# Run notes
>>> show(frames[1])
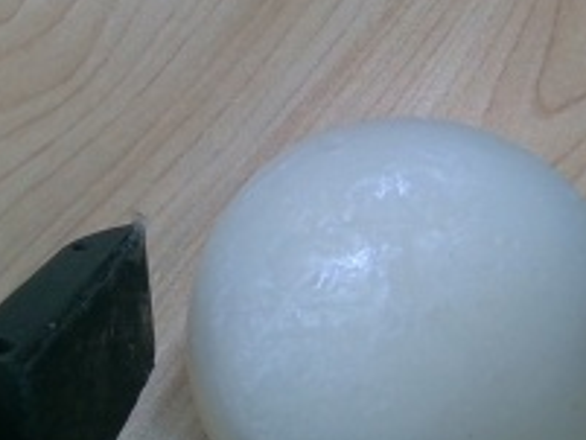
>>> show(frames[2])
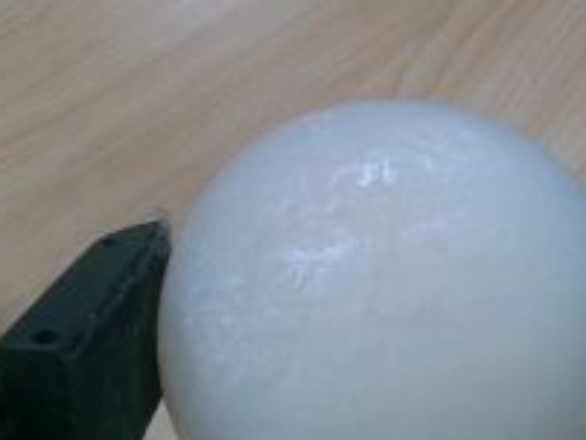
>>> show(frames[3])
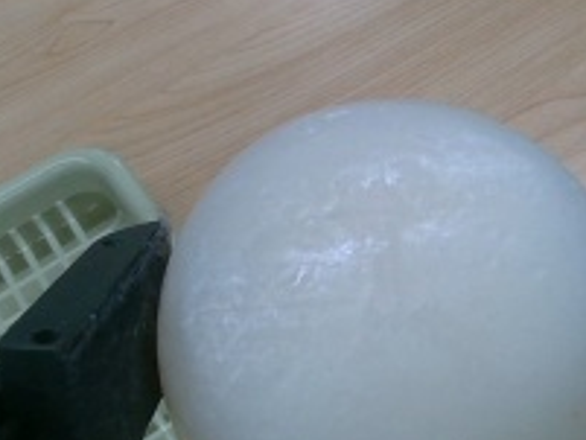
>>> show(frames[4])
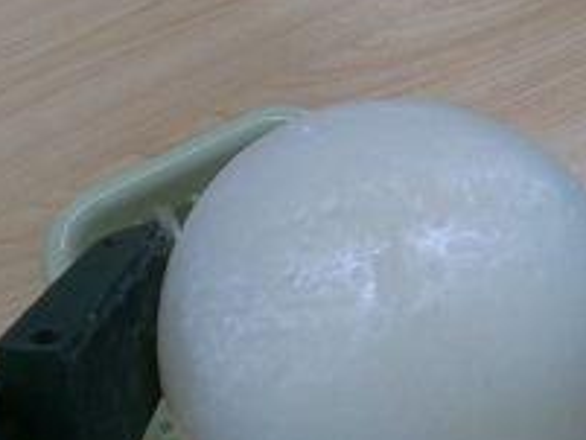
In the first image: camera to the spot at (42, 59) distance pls 0.150 metres, roughly.
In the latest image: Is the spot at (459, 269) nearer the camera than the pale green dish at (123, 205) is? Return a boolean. true
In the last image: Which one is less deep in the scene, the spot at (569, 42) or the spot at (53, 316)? Closer: the spot at (53, 316)
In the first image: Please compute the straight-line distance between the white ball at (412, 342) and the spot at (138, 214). I get 0.079 metres.
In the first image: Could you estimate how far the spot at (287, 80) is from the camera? I'd estimate 0.143 metres.
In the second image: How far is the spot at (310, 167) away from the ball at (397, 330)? ~0.024 metres
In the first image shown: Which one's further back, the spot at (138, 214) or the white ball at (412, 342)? The spot at (138, 214) is farther.
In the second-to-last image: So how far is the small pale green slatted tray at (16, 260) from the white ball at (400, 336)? Roughly 0.175 metres.
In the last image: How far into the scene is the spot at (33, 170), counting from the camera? The depth is 0.210 metres.
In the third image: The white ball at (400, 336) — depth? It's 0.070 metres away.
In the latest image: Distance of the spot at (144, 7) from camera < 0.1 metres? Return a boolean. false
